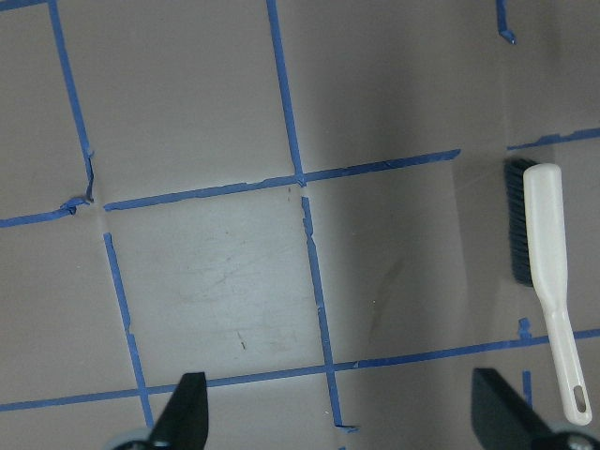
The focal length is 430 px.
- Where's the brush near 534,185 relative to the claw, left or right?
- Right.
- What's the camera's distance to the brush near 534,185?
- 44.5 centimetres or so.
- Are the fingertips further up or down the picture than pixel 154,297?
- In the picture, the fingertips appear further down.
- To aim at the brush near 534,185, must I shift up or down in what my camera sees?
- Move up in the image.
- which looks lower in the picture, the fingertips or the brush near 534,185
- The fingertips are lower in the picture.
